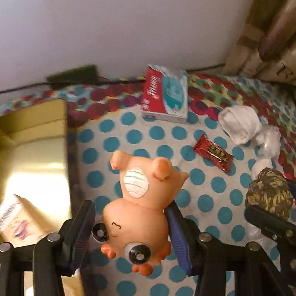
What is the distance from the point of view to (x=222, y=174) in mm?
231

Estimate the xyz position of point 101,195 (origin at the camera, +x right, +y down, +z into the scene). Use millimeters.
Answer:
(-58, 60, 206)

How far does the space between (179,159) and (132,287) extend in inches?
7.04

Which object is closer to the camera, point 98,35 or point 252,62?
point 98,35

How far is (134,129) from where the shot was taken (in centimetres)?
25.4

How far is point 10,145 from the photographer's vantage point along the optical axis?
0.728 feet

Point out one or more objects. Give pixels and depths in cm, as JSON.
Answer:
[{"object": "small cardboard box", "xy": [18, 219], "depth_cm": 14.6}, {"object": "ball", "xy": [268, 193], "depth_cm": 12.4}, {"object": "open gold tin", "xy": [24, 165], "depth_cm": 21.0}, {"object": "orange rubber pig toy", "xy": [140, 207], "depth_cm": 9.9}]

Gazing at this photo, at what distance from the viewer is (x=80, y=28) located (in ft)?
0.69

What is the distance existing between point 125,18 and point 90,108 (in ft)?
0.53

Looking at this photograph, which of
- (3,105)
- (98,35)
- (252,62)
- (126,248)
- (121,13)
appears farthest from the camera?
(252,62)

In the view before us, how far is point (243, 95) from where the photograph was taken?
0.31 m

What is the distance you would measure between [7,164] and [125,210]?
0.23 m

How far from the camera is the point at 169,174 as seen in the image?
97mm

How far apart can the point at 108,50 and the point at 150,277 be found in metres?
0.35

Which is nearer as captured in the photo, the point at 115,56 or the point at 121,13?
the point at 121,13

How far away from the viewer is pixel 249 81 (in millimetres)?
332

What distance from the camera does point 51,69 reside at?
0.26 meters

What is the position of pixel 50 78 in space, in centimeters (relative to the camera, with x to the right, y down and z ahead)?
(-18.2, -13.7, 27.2)
